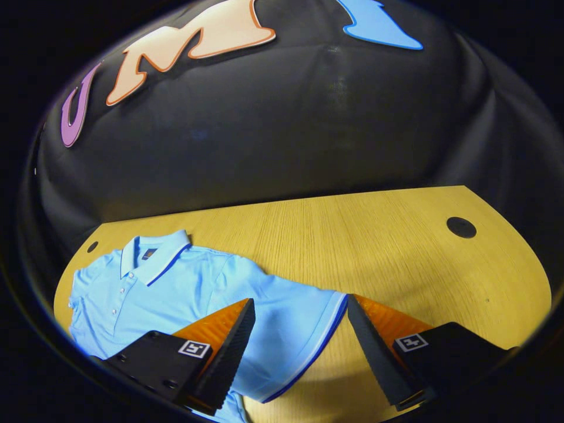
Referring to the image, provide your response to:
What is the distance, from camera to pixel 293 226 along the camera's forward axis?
27.9 centimetres

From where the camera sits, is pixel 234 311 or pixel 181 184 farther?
pixel 181 184

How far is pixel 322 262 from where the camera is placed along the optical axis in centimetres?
20.8

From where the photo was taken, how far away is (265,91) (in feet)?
0.796

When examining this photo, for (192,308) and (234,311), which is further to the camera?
(192,308)

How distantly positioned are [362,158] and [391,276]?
23.9 cm

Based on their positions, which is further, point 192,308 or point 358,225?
point 358,225

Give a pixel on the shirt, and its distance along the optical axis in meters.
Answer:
[189,294], 0.191 meters

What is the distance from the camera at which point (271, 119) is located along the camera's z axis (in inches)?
10.73

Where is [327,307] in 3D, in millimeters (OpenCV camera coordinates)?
(41, 103, 151)

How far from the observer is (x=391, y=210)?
27.0cm

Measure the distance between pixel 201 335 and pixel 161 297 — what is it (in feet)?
0.537

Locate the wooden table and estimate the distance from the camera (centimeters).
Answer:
(394,246), 20.2 centimeters

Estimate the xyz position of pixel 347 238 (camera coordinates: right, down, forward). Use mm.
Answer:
(86, 41, 234)

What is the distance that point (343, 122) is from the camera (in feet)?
0.882

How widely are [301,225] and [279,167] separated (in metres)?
0.128

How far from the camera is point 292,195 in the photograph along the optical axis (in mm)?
363

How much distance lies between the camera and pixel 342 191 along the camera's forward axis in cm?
35.4

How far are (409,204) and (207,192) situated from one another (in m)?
0.385
